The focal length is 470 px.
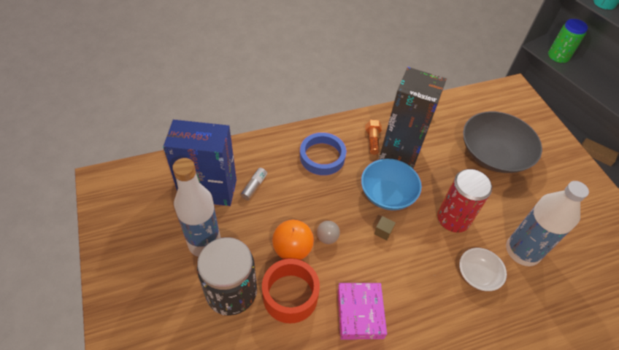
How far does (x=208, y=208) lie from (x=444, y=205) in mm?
431

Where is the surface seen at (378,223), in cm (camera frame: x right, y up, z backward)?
(12.8, -9.0, -87.8)

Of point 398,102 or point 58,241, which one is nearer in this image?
point 398,102

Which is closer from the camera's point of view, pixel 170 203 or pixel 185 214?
pixel 185 214

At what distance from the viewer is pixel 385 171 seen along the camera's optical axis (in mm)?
964

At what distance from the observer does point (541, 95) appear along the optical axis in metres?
2.106

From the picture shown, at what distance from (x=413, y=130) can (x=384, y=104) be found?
0.733 ft

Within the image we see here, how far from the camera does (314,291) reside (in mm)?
772

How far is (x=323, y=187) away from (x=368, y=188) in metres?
0.092

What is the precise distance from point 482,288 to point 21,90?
6.548ft

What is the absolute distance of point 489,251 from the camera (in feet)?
2.819

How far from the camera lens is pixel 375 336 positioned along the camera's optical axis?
767 mm

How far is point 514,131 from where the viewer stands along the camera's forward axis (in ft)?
3.396

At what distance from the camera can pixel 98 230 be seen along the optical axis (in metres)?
0.873

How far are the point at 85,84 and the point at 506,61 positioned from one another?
1.921m

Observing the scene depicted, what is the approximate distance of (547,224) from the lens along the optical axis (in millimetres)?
768

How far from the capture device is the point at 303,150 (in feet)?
3.203

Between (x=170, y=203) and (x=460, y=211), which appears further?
(x=170, y=203)

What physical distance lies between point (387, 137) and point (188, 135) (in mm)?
383

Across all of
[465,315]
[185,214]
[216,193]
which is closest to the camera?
[185,214]

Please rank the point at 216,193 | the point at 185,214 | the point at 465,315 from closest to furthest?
the point at 185,214 → the point at 465,315 → the point at 216,193

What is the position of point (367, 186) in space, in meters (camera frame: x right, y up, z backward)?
(0.115, -0.023, -0.942)

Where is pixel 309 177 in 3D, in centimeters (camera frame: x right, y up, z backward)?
(-0.1, -0.5, -96.6)
